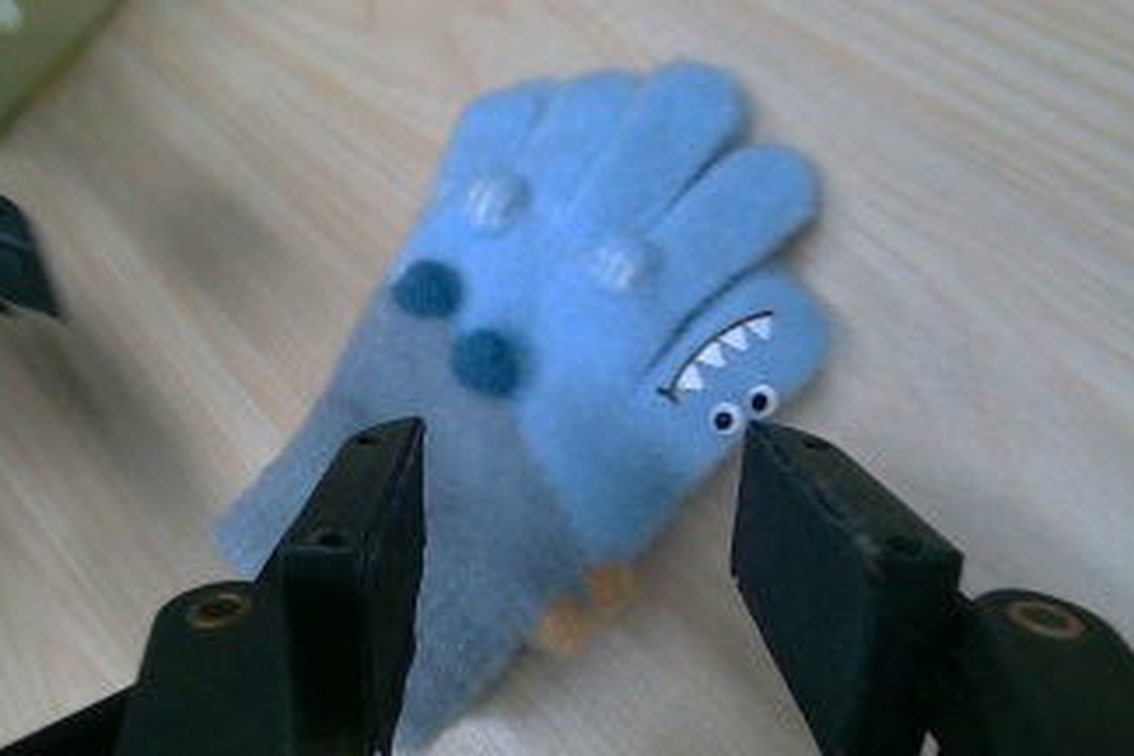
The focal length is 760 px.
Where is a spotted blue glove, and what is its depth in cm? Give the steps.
Position in the image: (586, 330)
Endpoints: (404, 252), (666, 514)
Size in the image = √((666 − 404)² + (514 − 252)²) = 371 px
Real size ≈ 7.1 cm
Depth = focal length × real size ÷ size in the image = 760 × 7.1 ÷ 371 = 14.5 cm
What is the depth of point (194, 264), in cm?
19.9
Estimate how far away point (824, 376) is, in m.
0.14
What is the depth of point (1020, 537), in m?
0.13
